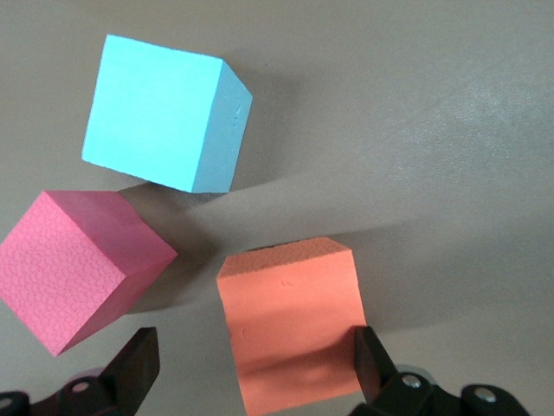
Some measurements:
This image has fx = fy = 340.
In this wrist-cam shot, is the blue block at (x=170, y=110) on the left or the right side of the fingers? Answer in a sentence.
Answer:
Pretty sure it's left.
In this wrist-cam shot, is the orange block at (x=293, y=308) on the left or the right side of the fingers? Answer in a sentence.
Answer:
Pretty sure it's right.
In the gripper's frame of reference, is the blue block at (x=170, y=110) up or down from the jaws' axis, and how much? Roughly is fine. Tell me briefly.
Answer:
4 inches up in the tool frame.
